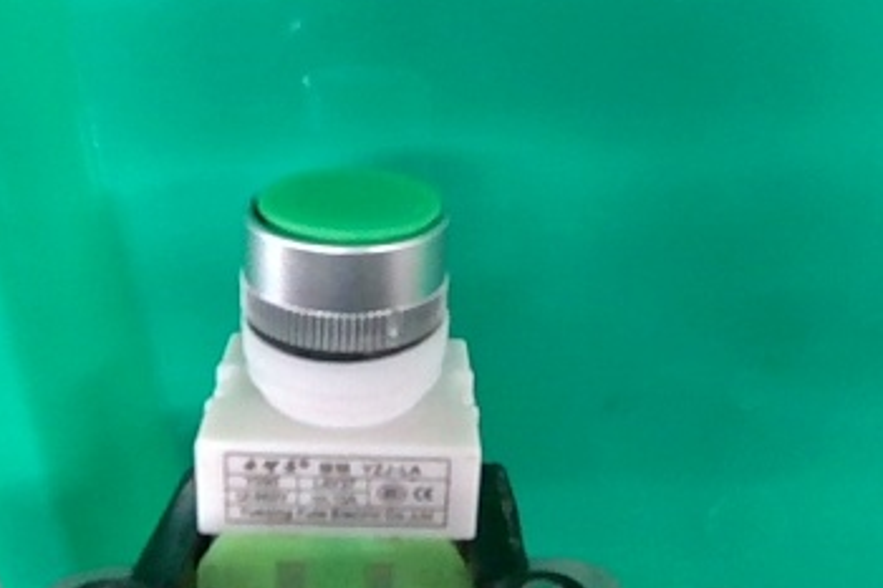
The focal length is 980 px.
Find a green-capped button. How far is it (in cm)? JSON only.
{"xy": [354, 208], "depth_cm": 13.4}
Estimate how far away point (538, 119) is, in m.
0.166
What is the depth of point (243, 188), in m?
0.170
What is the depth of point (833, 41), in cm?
16.2
